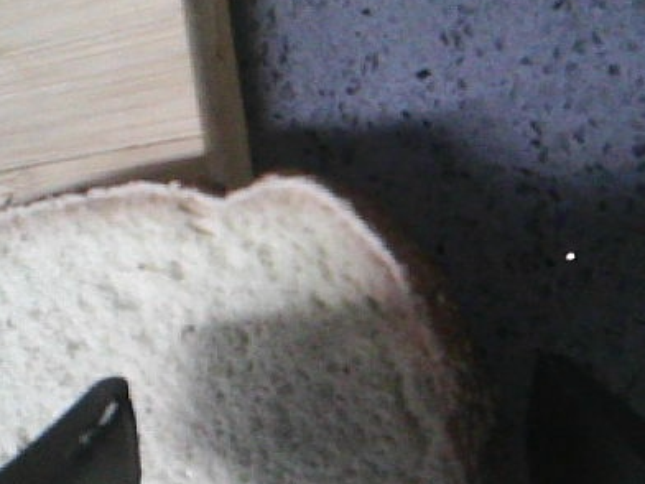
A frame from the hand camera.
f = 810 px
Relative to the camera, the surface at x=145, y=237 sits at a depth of 0.14 metres.
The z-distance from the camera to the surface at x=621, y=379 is 0.14 metres.
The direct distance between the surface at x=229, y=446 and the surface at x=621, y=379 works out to 0.07 metres.
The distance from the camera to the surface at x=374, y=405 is 0.13 metres.
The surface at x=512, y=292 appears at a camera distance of 0.15 metres.
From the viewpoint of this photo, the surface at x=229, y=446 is 0.14 metres away.
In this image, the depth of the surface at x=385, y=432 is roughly 0.13 metres.
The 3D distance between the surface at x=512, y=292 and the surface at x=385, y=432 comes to 0.04 metres.
